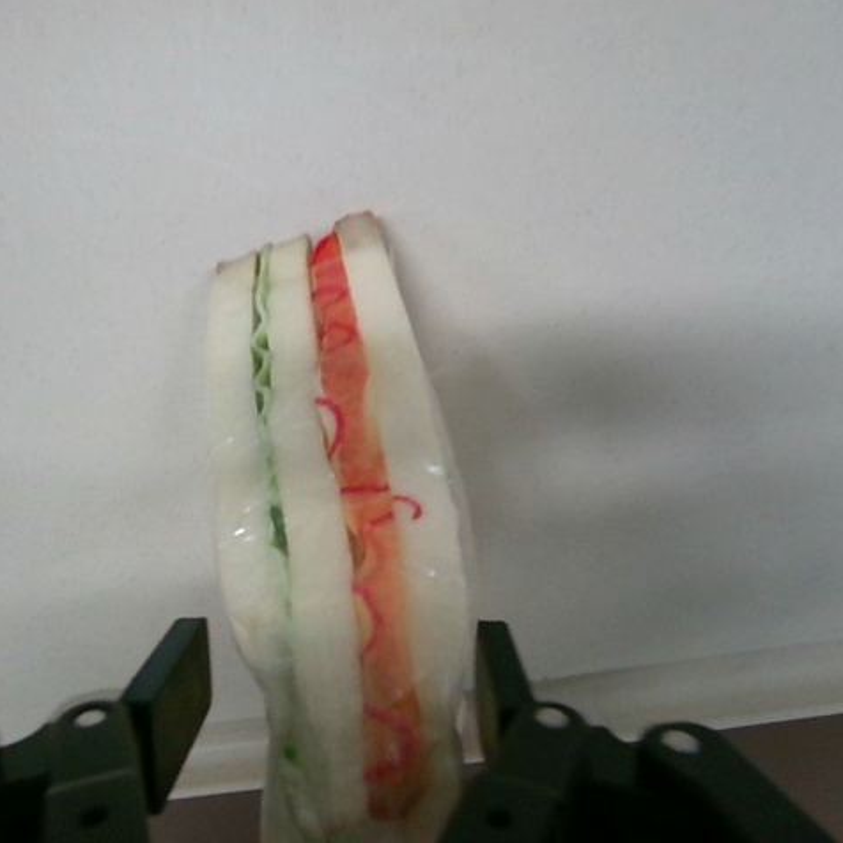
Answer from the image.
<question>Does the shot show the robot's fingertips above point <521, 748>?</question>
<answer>Yes.</answer>
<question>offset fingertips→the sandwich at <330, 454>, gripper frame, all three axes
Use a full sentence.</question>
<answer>Getting the fingertips onto the sandwich at <330, 454> requires moving 0.1 centimetres to the left, 5.0 centimetres up and 1.4 centimetres back.</answer>
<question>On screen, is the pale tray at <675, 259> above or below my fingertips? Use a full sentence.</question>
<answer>In the photo, the pale tray at <675, 259> is above the fingertips.</answer>
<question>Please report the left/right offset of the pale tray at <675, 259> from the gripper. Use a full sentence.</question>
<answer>Lining my fingers up with the pale tray at <675, 259> takes a sideways move of 8.9 centimetres to the right.</answer>
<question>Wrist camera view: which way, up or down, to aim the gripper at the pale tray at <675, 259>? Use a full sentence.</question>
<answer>Pointing the TCP at the pale tray at <675, 259> means moving it in the image up.</answer>
